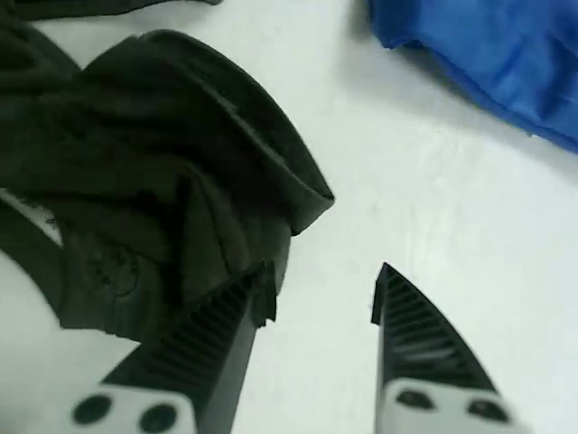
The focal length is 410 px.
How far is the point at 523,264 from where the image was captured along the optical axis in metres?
0.201

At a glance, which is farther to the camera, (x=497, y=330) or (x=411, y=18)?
(x=497, y=330)

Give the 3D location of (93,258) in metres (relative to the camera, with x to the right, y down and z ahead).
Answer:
(-0.085, 0.017, 0.170)

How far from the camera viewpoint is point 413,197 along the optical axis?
192mm

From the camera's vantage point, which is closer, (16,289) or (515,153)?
(16,289)

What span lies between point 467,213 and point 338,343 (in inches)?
3.43

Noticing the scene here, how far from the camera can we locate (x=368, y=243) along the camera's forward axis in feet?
0.621

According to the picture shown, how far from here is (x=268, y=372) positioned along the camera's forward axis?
0.183 metres

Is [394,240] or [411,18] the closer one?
[411,18]

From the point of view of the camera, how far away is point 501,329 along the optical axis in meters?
0.199

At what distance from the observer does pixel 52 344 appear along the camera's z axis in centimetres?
17.0

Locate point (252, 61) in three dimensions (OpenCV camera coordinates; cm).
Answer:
(-2.0, -6.9, 18.1)

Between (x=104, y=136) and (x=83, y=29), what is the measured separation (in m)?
0.048

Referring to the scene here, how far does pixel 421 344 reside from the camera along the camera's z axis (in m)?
0.091

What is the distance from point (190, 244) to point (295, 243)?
4.7 centimetres

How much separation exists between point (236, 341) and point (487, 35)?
15.8 cm

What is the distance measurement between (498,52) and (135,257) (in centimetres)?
17.6

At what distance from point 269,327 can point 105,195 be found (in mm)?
90

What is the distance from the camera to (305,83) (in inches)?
7.26

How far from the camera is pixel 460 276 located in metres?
0.196

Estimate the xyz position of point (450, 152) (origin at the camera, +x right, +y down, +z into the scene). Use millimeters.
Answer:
(72, -31, 195)
